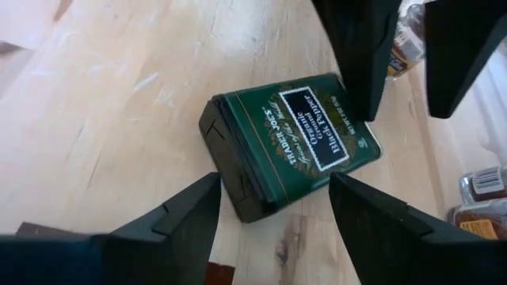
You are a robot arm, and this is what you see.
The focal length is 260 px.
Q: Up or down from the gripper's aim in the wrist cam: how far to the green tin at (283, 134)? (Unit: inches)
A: up 0.7 inches
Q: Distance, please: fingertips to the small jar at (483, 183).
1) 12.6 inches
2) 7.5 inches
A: 2
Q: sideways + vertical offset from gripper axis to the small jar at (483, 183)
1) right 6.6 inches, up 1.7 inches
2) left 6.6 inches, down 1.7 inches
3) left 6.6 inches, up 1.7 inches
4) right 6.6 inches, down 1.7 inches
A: 4
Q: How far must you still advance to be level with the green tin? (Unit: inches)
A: 0.5 inches
